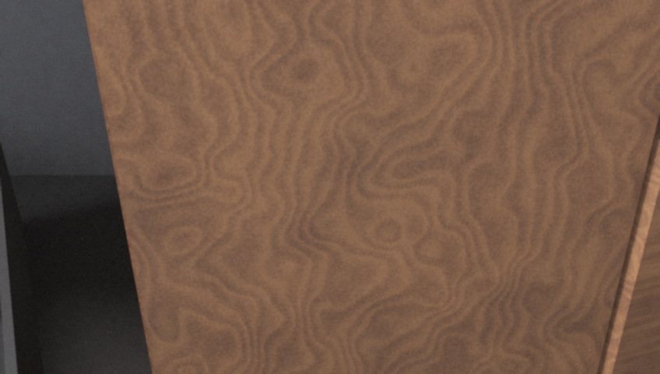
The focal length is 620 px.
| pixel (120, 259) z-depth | 887 mm |
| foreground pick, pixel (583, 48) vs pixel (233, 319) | pixel (583, 48) |
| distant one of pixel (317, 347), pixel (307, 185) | pixel (317, 347) |
